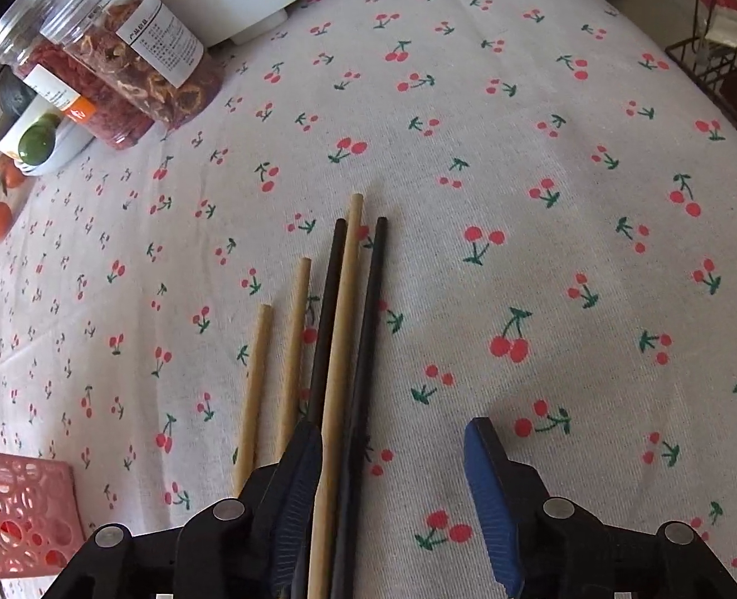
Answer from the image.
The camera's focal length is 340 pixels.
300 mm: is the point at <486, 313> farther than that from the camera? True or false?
false
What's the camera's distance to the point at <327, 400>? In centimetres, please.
13.5 cm
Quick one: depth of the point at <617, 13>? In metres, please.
0.150 m
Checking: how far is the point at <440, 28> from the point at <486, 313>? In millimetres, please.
154 mm
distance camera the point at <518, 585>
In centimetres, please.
6.0 cm
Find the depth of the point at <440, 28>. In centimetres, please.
17.9 cm
